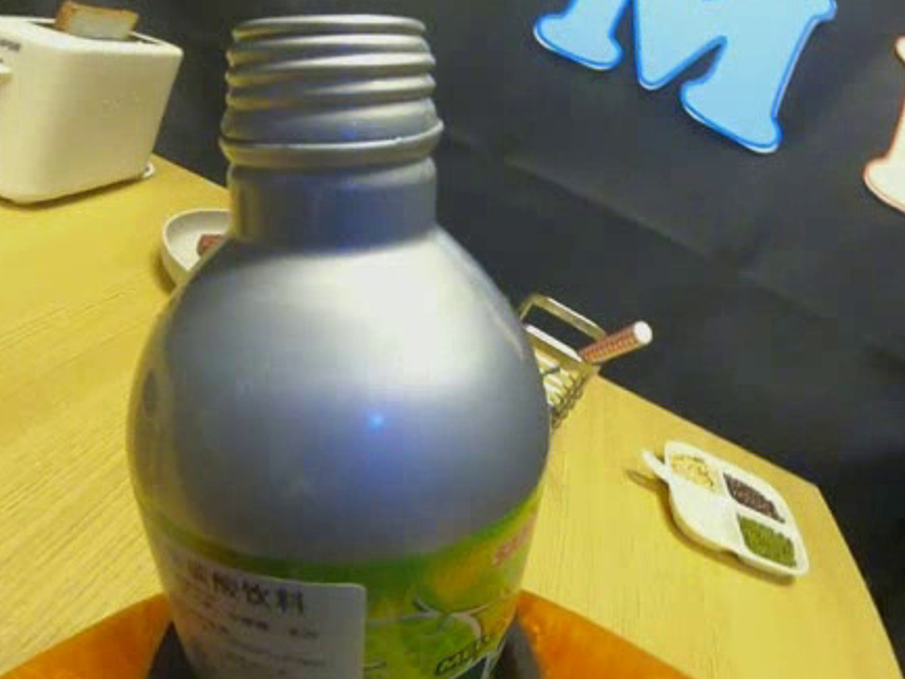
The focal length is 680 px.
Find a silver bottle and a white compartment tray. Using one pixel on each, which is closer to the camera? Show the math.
Silver bottle: pixel (337, 387), depth ≈ 7.8 cm
White compartment tray: pixel (730, 510), depth ≈ 47.2 cm
Comparison: 7.8 < 47.2
Closer: silver bottle
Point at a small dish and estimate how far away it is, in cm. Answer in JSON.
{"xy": [187, 235], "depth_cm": 60.3}
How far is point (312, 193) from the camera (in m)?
0.08
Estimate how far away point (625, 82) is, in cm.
69.4
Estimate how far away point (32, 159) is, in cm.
56.4
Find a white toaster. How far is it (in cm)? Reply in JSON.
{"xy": [53, 103], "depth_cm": 54.4}
